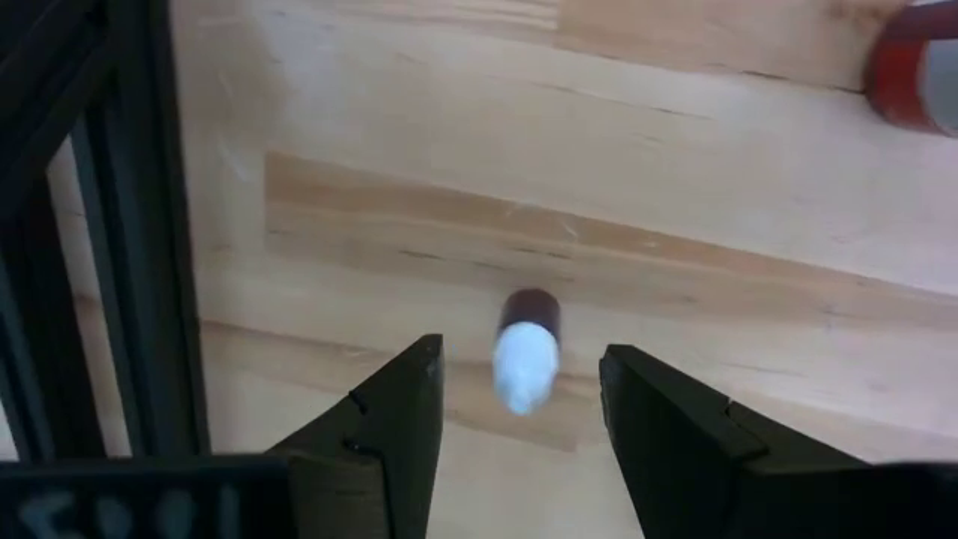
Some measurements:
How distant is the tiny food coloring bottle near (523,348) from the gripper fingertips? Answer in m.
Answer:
about 0.034 metres
